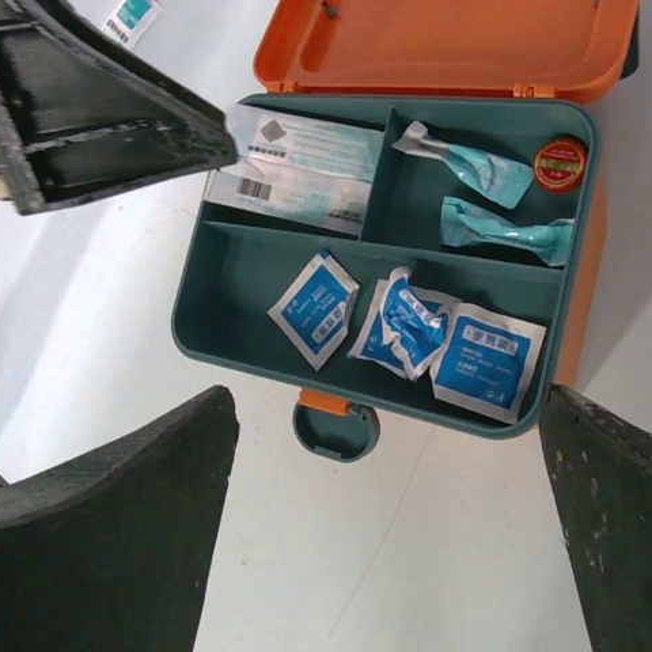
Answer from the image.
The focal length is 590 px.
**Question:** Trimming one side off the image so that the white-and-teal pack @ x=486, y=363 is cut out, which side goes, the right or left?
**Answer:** right

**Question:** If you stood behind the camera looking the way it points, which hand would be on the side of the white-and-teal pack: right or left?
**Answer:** right

